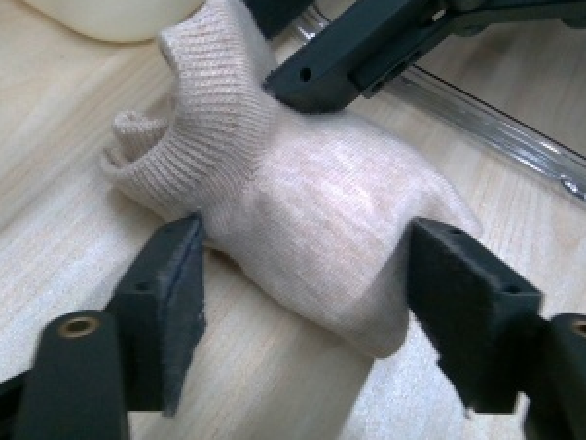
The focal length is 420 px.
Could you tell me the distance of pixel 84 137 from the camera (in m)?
0.121

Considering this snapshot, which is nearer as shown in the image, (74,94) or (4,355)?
(4,355)

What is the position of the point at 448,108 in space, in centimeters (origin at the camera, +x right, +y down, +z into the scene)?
(5.8, -4.2, 16.2)

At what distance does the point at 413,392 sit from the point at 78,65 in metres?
0.139

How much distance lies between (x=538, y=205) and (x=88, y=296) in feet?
0.481

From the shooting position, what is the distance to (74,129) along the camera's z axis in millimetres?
121

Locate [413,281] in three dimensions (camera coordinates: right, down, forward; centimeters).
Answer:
(2.4, 1.3, 8.7)

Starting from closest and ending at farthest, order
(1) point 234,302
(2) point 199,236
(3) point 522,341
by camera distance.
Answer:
(3) point 522,341 < (2) point 199,236 < (1) point 234,302

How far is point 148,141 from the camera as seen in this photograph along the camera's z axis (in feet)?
0.300

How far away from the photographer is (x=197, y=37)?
3.16 inches

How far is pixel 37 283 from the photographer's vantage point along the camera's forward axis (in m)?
0.100

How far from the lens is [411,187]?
0.093m

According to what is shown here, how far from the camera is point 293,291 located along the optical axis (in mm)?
97

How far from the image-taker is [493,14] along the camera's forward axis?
89 millimetres

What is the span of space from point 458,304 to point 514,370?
0.013 metres

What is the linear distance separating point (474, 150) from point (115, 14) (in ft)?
0.422

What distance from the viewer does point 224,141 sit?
8.8cm

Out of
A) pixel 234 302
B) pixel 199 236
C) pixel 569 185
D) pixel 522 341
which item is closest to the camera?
pixel 522 341

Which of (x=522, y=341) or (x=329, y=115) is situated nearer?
(x=522, y=341)

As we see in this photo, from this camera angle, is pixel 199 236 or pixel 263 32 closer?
pixel 199 236

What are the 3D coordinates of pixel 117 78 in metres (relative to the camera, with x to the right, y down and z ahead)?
(-0.057, -0.045, 0.133)
